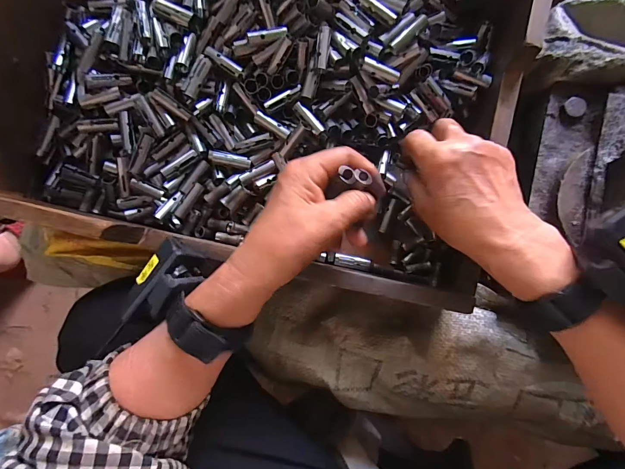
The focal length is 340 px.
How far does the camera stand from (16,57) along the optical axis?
298 millimetres

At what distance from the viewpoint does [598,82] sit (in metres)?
0.31

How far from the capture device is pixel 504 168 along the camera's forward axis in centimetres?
26.3

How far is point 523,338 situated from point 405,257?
0.456 feet

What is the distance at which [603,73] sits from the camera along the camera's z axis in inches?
11.98

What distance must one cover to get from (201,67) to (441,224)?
246 millimetres

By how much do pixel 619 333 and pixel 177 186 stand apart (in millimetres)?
358

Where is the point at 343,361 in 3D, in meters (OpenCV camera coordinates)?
(0.032, 0.131, 0.355)

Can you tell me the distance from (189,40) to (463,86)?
10.14 inches

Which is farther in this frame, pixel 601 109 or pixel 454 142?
pixel 601 109

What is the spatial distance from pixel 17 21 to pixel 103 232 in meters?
0.20

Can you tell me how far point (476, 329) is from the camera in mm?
339

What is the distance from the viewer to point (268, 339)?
1.148ft

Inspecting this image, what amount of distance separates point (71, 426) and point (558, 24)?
52.0cm

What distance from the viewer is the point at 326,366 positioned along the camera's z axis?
0.35m

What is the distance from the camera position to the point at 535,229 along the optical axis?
0.25 metres

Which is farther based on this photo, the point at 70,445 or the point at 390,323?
the point at 390,323

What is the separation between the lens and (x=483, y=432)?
779 millimetres

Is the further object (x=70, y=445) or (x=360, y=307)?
(x=360, y=307)

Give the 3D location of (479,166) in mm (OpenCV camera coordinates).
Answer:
(124, -50, 254)

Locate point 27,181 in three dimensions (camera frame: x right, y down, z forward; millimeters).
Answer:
(-282, -53, 338)
